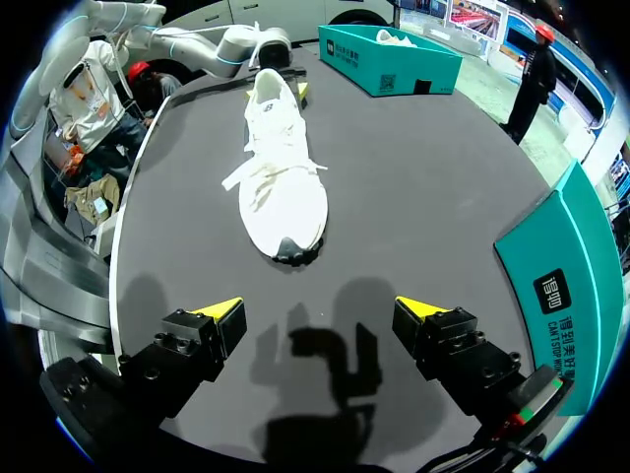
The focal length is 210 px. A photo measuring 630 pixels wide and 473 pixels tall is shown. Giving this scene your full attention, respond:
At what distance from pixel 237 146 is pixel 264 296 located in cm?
27.7

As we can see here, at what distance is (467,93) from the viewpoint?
0.463 metres

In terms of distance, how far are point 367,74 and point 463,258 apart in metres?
0.435

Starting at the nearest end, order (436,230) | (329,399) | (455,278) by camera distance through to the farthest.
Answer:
1. (329,399)
2. (455,278)
3. (436,230)

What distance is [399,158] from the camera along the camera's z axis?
1.018 ft

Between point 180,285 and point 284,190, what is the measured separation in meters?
0.195

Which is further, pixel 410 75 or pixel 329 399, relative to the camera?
pixel 410 75

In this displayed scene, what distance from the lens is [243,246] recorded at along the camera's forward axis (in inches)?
9.99

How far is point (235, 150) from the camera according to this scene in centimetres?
34.5

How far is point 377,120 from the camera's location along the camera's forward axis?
0.363 m

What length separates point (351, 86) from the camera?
1.458 ft

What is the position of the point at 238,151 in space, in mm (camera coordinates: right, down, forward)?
(-147, -138, 343)

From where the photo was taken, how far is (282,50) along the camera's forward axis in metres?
0.326

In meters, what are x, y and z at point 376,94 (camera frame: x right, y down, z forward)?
(0.133, -0.309, 0.403)

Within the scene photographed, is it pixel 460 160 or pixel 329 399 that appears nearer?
pixel 329 399

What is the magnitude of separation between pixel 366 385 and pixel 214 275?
223 millimetres

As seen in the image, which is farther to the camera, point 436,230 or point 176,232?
point 176,232

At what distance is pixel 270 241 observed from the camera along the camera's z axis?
0.213 m

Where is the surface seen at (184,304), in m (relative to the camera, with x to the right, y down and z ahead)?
(-0.177, 0.101, 0.220)

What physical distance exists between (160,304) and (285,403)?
0.698 ft

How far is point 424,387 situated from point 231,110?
630 millimetres

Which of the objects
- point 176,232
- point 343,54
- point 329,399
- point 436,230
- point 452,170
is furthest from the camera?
point 343,54

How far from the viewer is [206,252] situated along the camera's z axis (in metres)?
0.253
